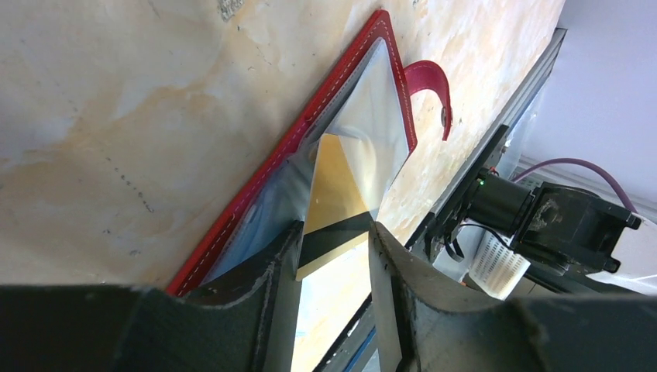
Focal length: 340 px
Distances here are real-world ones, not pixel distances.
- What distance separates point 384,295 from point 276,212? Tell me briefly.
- The distance separating point 384,295 and point 276,212 is roughly 2.3 in.
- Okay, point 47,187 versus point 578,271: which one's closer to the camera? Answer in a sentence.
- Out of point 47,187 and point 578,271, closest to the camera is point 47,187.
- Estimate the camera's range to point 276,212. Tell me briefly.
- Along the camera's viewing axis, point 276,212 is 5.3 in out.
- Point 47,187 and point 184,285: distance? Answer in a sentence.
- The actual distance between point 47,187 and point 184,285 is close to 2.2 in.
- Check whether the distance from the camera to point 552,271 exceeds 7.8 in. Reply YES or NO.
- YES.
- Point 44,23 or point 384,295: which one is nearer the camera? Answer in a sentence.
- The nearer to the camera, of point 44,23 and point 384,295, is point 44,23.
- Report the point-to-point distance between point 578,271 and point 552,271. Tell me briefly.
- Point 578,271 and point 552,271 are 0.9 in apart.
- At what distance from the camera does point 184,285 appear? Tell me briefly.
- The camera is separated from point 184,285 by 4.5 in.
